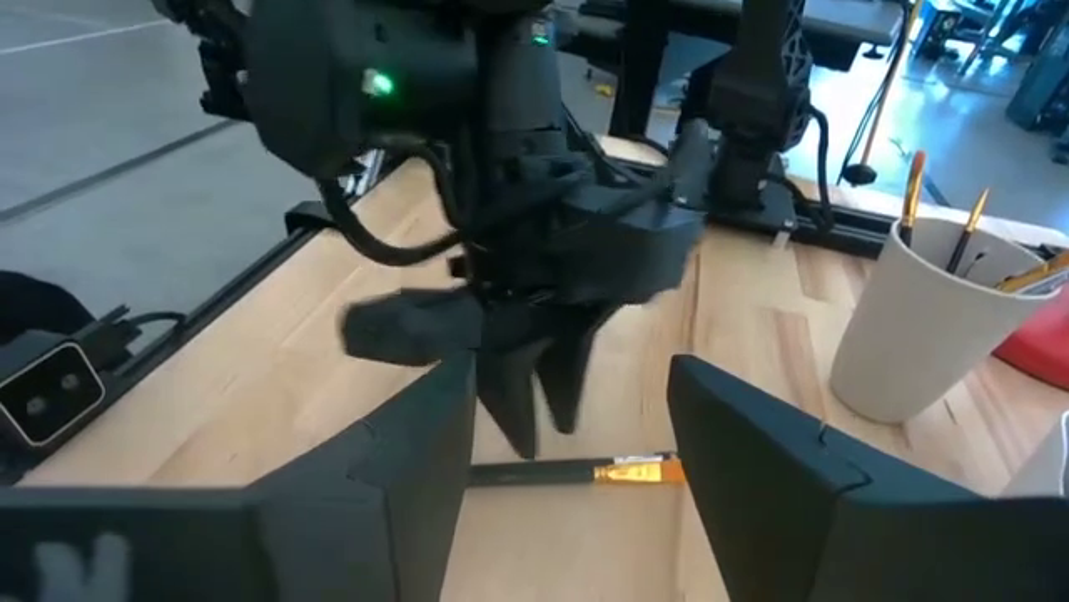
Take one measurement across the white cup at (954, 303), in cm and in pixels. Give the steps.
Real size: about 13.1 cm
Edges: (901, 422), (986, 233)
Size in the image = sqrt((986 - 901)^2 + (422 - 233)^2) = 207 px
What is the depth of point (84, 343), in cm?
29.7
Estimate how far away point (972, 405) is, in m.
0.391
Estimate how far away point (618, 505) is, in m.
0.299
